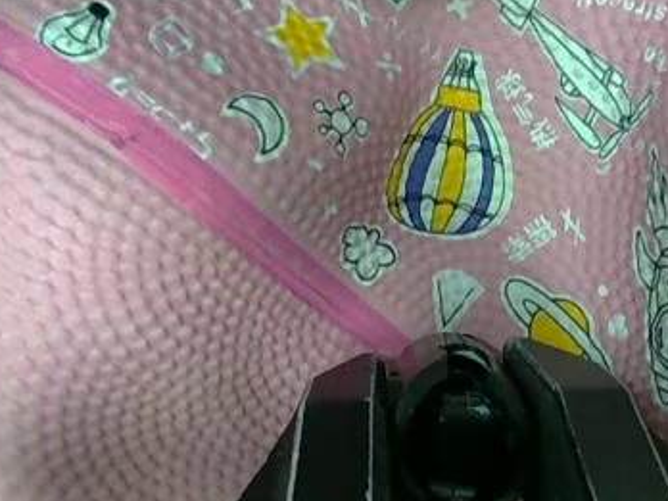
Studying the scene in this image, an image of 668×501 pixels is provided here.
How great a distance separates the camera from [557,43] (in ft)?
0.320

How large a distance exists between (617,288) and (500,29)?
3.7 cm

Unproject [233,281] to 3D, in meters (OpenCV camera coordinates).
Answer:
(-0.012, 0.004, 0.093)

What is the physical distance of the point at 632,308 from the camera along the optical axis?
0.096m

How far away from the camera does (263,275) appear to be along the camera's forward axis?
0.096 meters

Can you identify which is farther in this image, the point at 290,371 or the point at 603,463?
the point at 290,371

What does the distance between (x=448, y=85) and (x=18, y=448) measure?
7.0 cm

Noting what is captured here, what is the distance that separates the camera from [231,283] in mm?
93

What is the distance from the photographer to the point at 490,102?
103mm

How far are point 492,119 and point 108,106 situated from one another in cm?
5.0

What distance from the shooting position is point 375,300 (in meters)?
0.105

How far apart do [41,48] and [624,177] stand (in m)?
0.071

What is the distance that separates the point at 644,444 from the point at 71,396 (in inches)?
2.41

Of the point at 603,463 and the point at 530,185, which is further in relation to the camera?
the point at 530,185

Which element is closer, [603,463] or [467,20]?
[603,463]

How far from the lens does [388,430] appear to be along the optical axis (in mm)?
85

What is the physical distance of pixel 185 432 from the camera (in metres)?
0.091

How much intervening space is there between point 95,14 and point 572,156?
0.202 ft

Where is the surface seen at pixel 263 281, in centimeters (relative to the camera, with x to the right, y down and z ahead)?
(-0.9, 0.4, 9.7)

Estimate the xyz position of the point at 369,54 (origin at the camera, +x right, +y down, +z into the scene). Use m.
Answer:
(0.005, -0.025, 0.099)

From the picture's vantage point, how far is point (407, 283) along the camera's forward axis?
10.7cm
